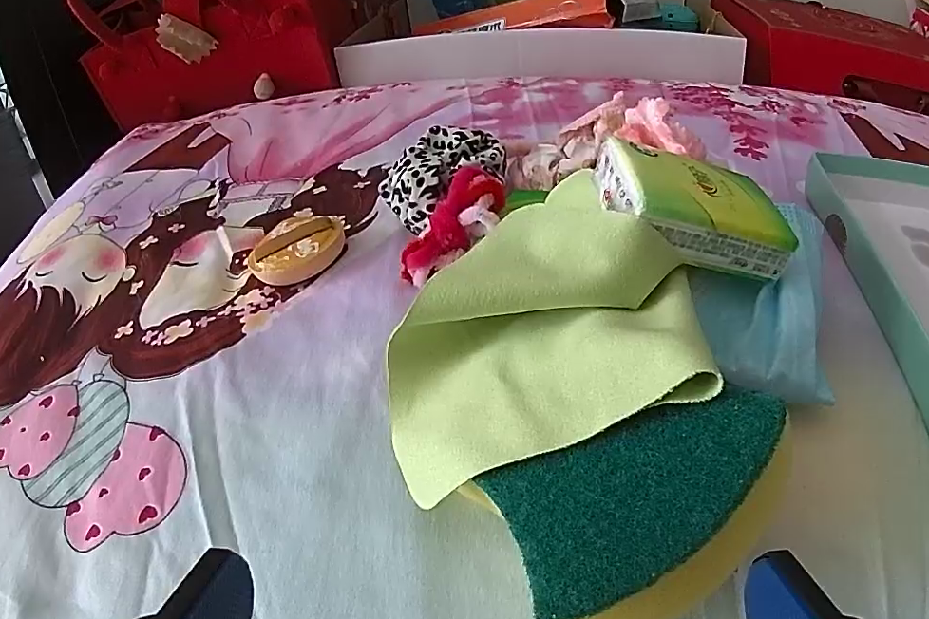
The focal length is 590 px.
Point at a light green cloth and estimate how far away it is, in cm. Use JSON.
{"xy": [536, 343], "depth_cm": 17.4}
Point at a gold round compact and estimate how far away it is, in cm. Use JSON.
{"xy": [296, 248], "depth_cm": 27.4}
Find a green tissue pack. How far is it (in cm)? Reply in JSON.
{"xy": [698, 204], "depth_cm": 17.1}
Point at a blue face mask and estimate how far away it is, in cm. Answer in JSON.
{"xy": [767, 325], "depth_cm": 18.7}
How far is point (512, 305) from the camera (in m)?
0.17
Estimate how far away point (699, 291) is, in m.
0.19
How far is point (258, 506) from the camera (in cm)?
19.4
